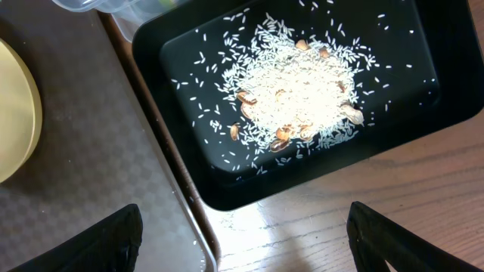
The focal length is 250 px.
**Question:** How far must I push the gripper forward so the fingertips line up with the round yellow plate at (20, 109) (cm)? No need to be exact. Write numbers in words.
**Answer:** eighteen centimetres

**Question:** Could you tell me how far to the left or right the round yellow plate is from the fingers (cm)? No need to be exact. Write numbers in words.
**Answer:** left: twenty-four centimetres

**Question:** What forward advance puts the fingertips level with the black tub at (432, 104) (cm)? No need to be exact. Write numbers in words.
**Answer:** seventeen centimetres

